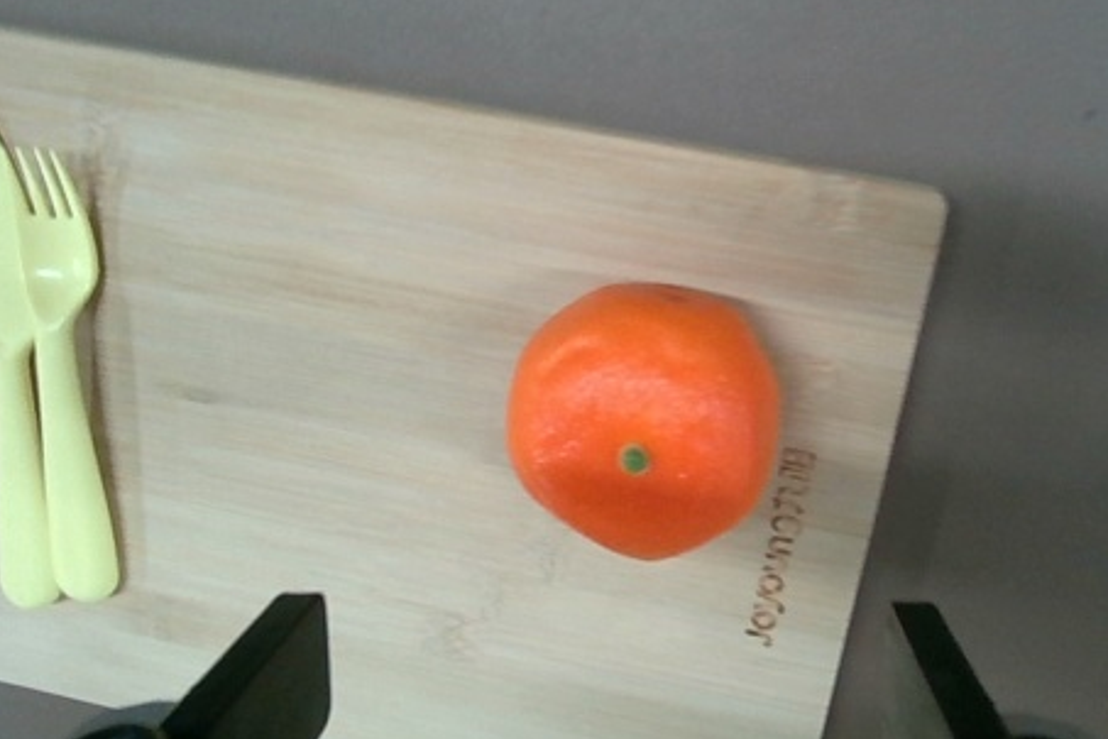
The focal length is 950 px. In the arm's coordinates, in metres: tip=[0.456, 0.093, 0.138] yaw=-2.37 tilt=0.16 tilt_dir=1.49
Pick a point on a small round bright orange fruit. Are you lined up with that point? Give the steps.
Small round bright orange fruit: pixel (639, 417)
Spot straight below the gripper: (665, 476)
Offset right in the picture ≈ -0.006 m
Offset up in the picture ≈ 0.015 m
Picture right, in the arm's axes = (cos(yaw), sin(yaw)) = (cos(-2.37), sin(-2.37)) = (-0.717, -0.697)
Picture up, in the arm's axes = (-sin(yaw), cos(yaw)) = (0.697, -0.717)
Move = offset right × picture right + offset up × picture up = -0.006 × (-0.717, -0.697) + 0.015 × (0.697, -0.717) = (0.015, -0.007) m
Goal = tip + move = (0.456, 0.093) + (0.015, -0.007) = (0.471, 0.086) m
Length of the move = √(0.015² + (-0.007)²) = 0.017 m
Lined up (within 0.02 m)? 0.017 < 0.02, so yes
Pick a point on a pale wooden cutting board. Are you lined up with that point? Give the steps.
Pale wooden cutting board: pixel (370, 434)
Spot straight below the gripper: (665, 476)
Offset right in the picture ≈ -0.104 m
Offset up in the picture ≈ -0.009 m, after correcting for the viewing angle (in raw pixels, the point is above the landing spot)
Picture right, in the arm's axes = (cos(yaw), sin(yaw)) = (cos(-2.37), sin(-2.37)) = (-0.717, -0.697)
Picture up, in the arm's axes = (-sin(yaw), cos(yaw)) = (0.697, -0.717)
Move = offset right × picture right + offset up × picture up = -0.104 × (-0.717, -0.697) + (-0.009) × (0.697, -0.717) = (0.068, 0.079) m
Goal = tip + move = (0.456, 0.093) + (0.068, 0.079) = (0.524, 0.172) m
Length of the move = √(0.068² + 0.079²) = 0.104 m
Lined up (within 0.02 m)? 0.104 ≥ 0.02, so no
